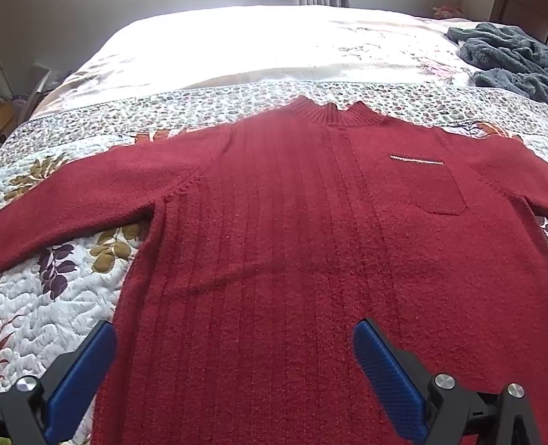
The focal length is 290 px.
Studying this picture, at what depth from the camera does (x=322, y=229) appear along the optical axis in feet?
0.889

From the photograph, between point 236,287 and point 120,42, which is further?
point 120,42

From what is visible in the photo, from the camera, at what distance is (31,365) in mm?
160

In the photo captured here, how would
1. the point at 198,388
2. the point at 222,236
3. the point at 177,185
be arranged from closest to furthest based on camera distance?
the point at 198,388 < the point at 222,236 < the point at 177,185

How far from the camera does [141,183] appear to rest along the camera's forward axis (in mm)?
310

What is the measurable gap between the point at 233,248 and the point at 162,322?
8.8cm

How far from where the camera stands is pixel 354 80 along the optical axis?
0.555 meters

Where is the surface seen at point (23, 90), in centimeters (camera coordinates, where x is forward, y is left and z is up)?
(156.2, 199.7, 114.0)

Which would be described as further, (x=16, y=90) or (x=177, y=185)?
(x=16, y=90)

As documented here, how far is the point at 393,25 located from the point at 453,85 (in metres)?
0.547

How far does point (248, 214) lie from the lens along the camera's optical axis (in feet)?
0.926

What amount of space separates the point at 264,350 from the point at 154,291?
0.103m

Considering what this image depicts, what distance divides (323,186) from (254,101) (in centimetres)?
25.3

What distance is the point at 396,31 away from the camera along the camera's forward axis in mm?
837

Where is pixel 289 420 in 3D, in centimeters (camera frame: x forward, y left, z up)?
(16.4, -1.4, -13.1)

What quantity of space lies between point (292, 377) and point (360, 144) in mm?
301

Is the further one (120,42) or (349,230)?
(120,42)

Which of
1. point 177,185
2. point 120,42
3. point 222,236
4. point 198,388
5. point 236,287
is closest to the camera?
point 198,388

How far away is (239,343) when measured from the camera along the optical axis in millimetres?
200

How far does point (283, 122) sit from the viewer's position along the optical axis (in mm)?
403

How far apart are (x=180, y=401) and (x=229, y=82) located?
0.560 m

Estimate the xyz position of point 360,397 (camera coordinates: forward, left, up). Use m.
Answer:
(0.175, -0.066, -0.122)

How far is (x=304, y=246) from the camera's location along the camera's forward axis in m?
0.257
